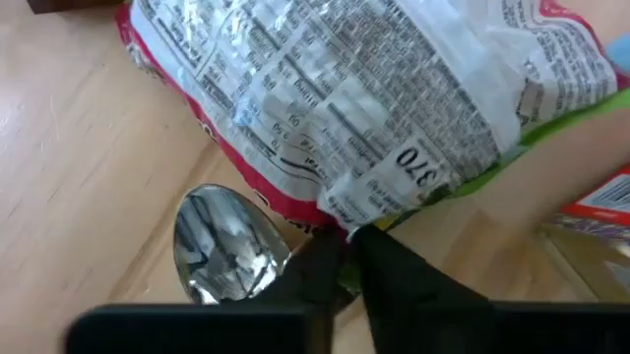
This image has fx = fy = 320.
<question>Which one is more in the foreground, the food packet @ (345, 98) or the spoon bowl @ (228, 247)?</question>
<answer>The food packet.</answer>
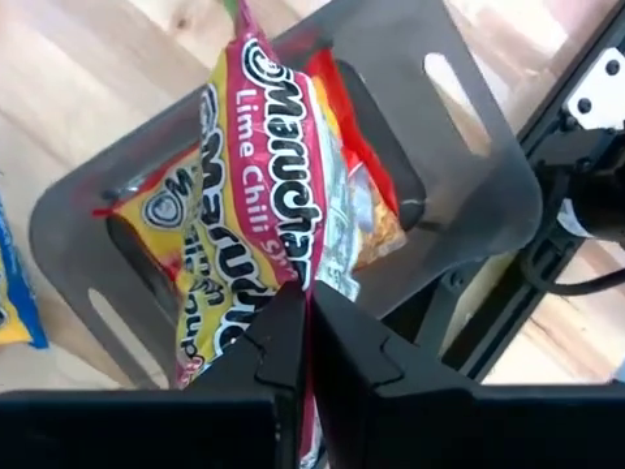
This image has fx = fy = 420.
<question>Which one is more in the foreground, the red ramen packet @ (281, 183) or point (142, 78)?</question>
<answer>The red ramen packet @ (281, 183).</answer>
